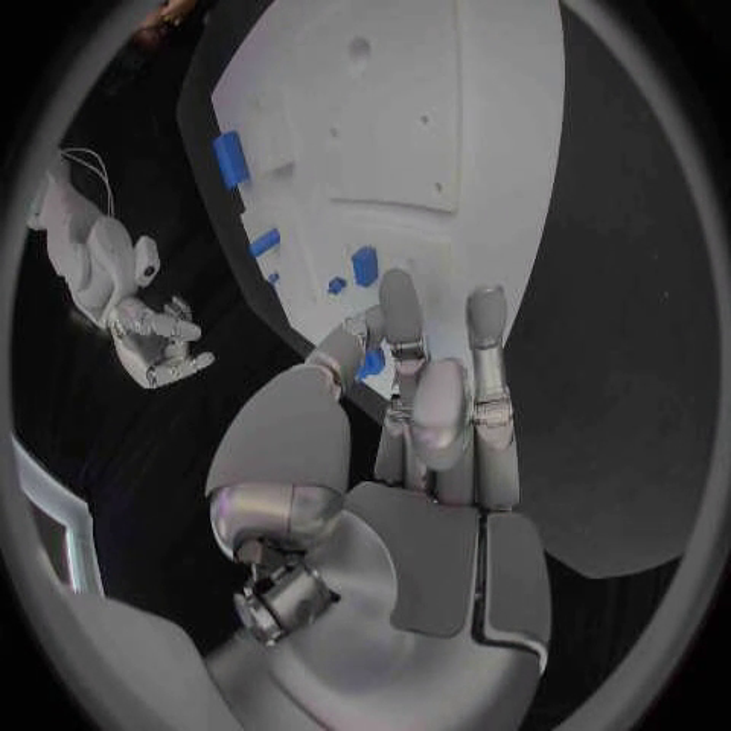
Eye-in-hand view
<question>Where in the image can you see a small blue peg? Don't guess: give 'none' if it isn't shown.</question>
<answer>370,364</answer>
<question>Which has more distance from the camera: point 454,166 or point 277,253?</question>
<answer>Point 277,253 sits farther back.</answer>
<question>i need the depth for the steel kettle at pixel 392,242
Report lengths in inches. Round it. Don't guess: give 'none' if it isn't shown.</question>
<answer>none</answer>
